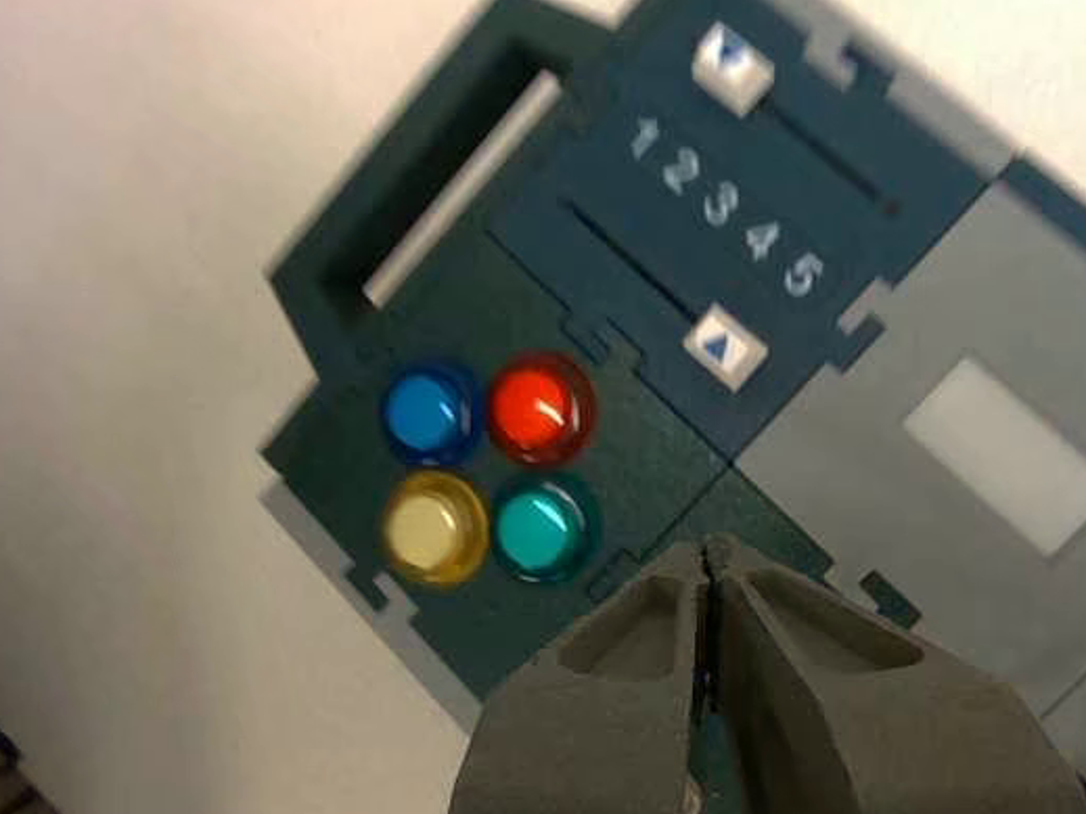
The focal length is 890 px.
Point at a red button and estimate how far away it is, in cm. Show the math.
Location: (543, 398)
Opposite edges: (541, 354), (541, 463)
Size in pixels = 463 − 354 = 109 px
Real size ≈ 3.0 cm
Depth = focal length × real size ÷ size in pixels = 890 × 3.0 ÷ 109 = 24.5 cm
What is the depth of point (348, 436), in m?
0.266
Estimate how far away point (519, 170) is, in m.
0.257
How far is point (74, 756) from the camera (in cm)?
38.7
